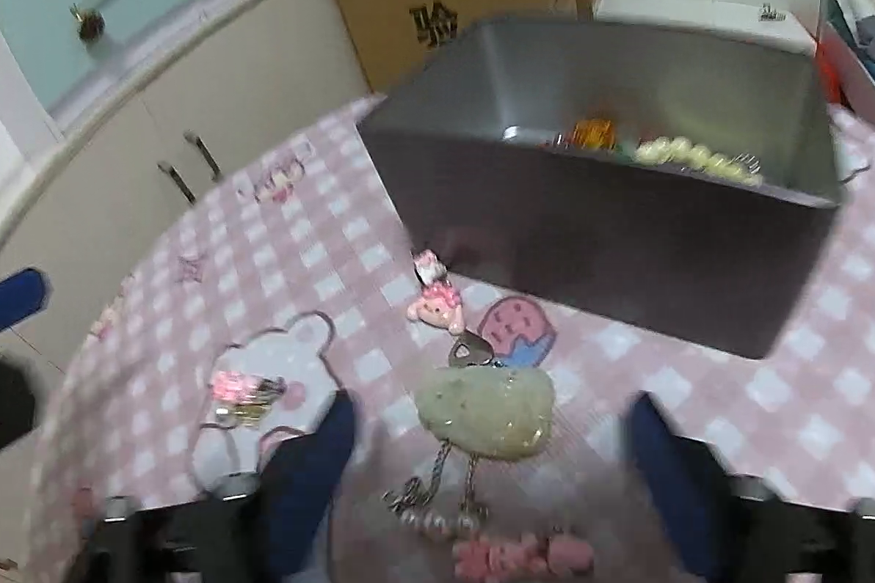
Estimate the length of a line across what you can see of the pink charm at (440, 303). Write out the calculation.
Actual span ≈ 1.7 cm
Edges: (433, 325), (447, 283)
Span in the image = sqrt((447 - 433)^2 + (325 - 283)^2) = 44 px
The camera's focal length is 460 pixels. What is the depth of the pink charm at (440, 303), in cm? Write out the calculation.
Distance = focal length * actual span / span in the image = 460 * 1.7 / 44 = 17.8 cm
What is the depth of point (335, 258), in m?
0.198
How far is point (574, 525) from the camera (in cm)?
11.2
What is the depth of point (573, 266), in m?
0.139
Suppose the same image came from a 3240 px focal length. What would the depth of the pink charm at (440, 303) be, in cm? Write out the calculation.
Distance = focal length * actual span / span in the image = 3240 * 1.7 / 44 = 125.2 cm
